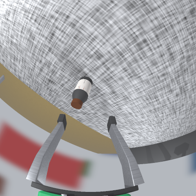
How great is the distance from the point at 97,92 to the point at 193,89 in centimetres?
39.2

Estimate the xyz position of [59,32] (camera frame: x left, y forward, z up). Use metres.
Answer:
(0.097, 0.186, 0.174)

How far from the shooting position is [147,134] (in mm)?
535

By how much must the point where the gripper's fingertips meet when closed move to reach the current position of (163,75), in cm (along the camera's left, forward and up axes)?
(-22.0, 8.2, 10.3)

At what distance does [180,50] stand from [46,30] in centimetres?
37.4

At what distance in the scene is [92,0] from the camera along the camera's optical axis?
120mm

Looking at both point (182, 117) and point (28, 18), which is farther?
point (182, 117)

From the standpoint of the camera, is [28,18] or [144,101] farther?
[144,101]

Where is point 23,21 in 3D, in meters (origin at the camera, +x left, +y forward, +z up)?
(0.224, 0.142, 0.244)

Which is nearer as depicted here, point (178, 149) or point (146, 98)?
point (146, 98)

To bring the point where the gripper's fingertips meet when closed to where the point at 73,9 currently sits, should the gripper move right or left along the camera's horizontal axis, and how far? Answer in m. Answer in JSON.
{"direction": "left", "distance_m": 0.033}

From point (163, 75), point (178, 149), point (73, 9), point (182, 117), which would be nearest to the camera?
point (73, 9)

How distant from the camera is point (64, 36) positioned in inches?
7.68

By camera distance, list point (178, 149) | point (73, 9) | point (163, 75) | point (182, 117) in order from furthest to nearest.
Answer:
point (178, 149) > point (182, 117) > point (163, 75) > point (73, 9)

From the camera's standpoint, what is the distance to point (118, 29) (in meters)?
0.168

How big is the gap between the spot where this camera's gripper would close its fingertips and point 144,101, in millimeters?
263

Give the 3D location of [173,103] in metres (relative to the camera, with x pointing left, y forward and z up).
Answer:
(-0.318, 0.297, -0.024)

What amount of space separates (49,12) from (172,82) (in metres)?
0.415

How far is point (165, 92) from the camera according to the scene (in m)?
0.269

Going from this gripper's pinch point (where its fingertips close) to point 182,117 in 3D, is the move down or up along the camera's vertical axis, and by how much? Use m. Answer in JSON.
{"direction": "down", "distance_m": 0.064}

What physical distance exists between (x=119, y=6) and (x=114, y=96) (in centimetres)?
28.1

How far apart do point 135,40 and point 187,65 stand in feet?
0.623

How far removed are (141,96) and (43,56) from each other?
1.206 ft

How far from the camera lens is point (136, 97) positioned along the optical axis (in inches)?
12.36

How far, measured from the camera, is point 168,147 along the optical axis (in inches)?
21.71

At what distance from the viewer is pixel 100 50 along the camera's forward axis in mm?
216

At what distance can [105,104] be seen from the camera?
37.2 cm
